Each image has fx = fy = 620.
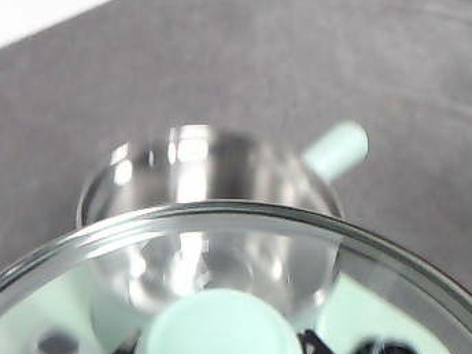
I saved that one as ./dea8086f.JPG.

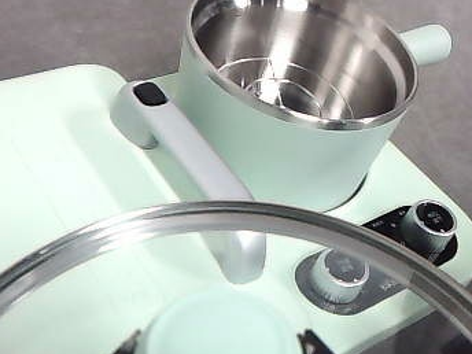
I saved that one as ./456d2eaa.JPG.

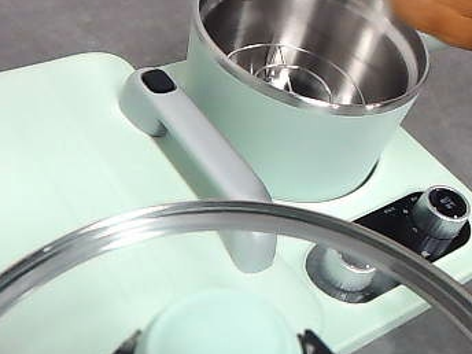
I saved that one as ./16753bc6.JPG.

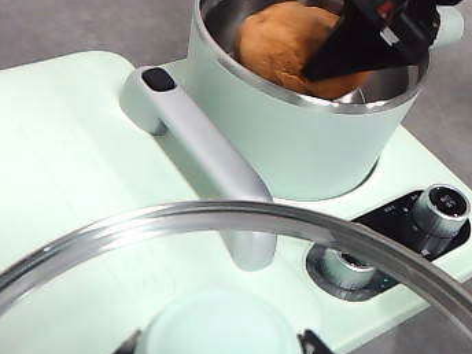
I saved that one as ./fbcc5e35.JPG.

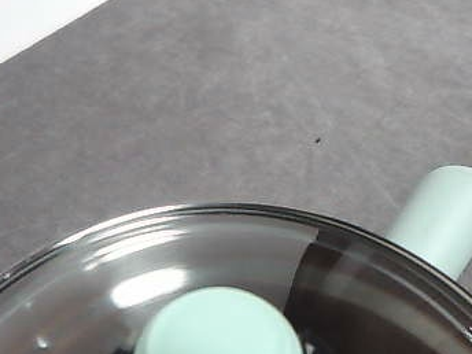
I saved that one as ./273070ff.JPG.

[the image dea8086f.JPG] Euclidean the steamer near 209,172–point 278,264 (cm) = 22.9
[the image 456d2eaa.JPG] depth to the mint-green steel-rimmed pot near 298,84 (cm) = 47.9
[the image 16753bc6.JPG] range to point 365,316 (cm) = 35.6
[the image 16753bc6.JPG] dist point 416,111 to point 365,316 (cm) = 31.3
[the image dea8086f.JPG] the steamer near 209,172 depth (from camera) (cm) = 41.7
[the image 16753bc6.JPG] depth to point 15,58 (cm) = 54.5
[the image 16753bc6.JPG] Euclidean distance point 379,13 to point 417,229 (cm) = 15.7
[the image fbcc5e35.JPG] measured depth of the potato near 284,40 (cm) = 41.7
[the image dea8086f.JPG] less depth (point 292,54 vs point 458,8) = point 292,54
